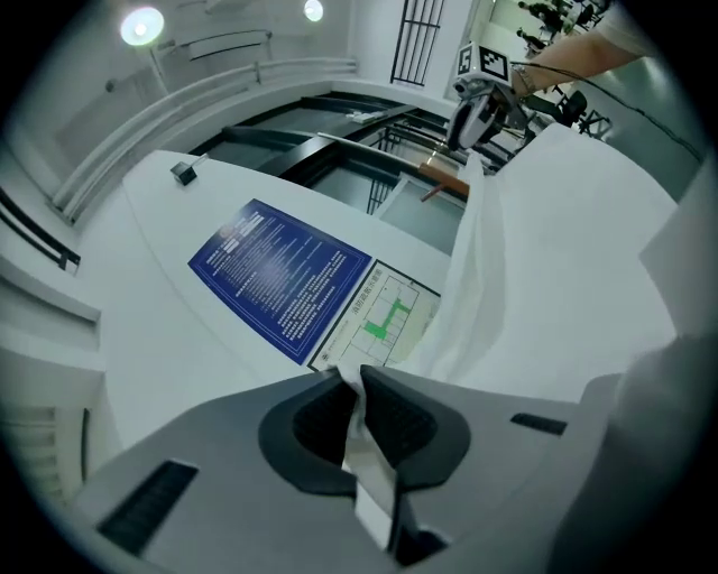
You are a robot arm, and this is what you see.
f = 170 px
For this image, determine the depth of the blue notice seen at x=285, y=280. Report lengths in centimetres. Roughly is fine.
The camera is 38 centimetres from the blue notice seen at x=285, y=280.
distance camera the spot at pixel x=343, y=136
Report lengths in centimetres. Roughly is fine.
It's roughly 120 centimetres from the lens.
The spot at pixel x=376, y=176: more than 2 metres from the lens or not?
no
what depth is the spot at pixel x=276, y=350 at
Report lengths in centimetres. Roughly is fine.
32 centimetres, roughly.
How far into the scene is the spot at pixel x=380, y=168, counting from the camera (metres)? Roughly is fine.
1.22 metres, roughly.
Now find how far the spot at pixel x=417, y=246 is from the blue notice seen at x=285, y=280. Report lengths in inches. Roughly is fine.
Best guess: 14 inches.
